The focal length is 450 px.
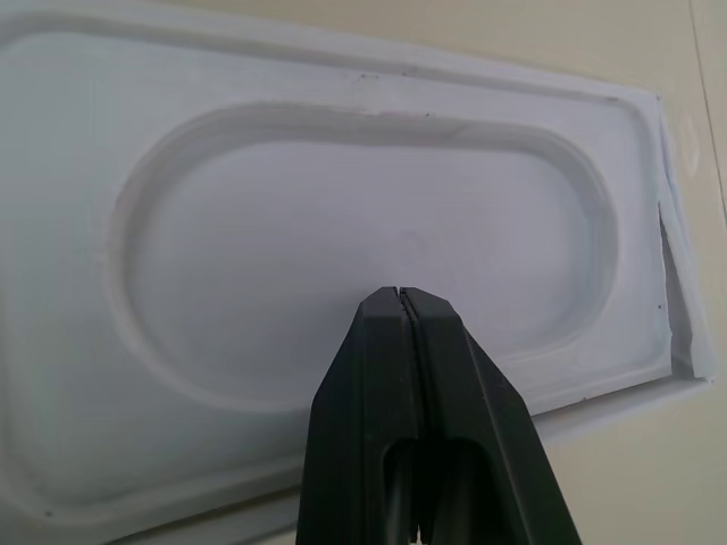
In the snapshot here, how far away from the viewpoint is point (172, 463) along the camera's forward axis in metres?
0.08

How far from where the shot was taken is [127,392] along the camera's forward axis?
7.7 centimetres

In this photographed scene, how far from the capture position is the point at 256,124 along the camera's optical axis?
0.297ft

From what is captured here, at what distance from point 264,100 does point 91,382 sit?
0.06 m

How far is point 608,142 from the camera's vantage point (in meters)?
0.13

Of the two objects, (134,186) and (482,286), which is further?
(482,286)

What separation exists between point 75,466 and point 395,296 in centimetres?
6.2

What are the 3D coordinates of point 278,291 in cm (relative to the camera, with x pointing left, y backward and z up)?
(1.6, -9.2, -0.4)

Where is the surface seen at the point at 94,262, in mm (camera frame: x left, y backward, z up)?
(46, -77, 2)

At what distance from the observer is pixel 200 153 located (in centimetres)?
8.6

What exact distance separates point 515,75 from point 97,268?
4.36 inches

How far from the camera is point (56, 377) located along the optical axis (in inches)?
2.90

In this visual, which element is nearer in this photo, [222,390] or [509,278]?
[222,390]

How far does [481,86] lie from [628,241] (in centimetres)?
6.4

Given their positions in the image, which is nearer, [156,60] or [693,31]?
[156,60]

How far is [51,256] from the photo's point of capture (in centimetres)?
7.4

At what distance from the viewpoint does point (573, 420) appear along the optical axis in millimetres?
115
